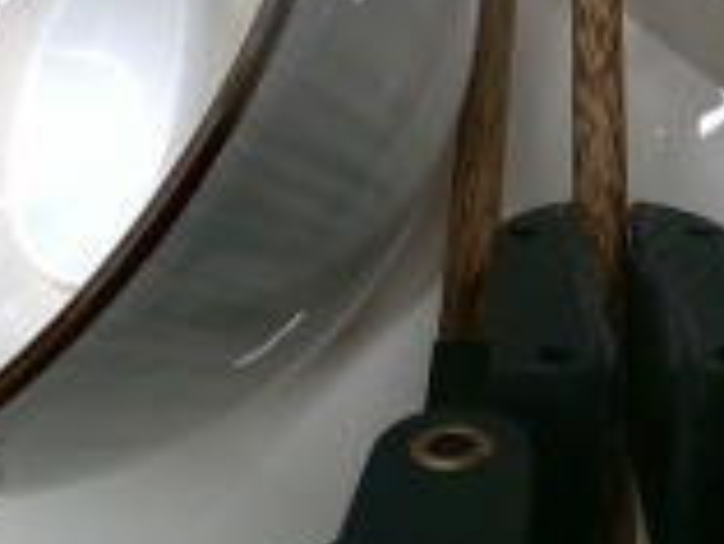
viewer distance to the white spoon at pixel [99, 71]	14.4cm
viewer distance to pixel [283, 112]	7.8cm
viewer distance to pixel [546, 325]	8.3cm
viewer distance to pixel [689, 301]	8.3cm
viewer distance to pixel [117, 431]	9.3cm
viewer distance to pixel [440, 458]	7.2cm
